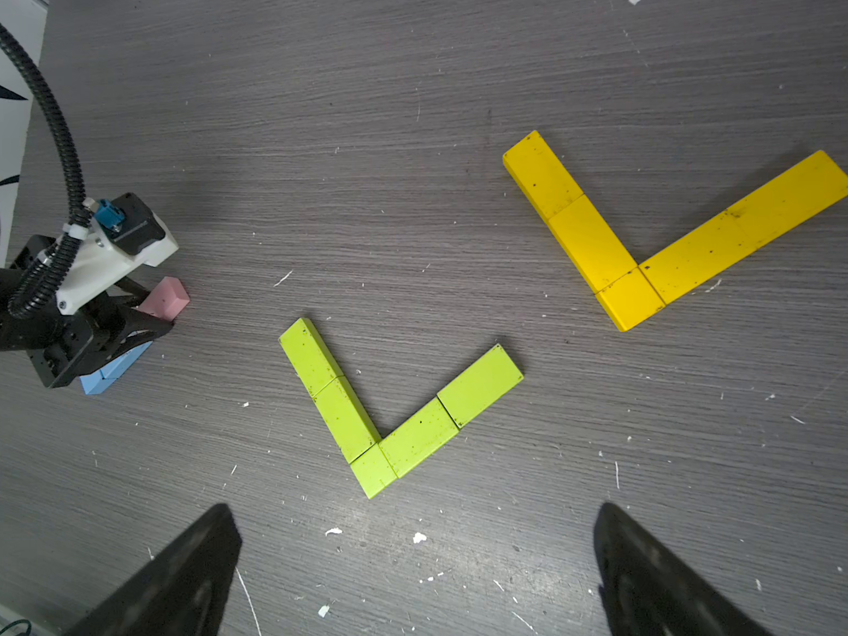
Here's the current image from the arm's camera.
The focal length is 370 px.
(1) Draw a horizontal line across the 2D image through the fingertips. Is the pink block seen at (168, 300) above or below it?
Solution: Above
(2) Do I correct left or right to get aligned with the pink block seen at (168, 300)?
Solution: Left
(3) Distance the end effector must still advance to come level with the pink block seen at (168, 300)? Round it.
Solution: 27 centimeters
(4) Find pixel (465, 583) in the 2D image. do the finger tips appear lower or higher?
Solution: Higher
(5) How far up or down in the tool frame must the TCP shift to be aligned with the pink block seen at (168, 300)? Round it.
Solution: Down: 7 centimeters
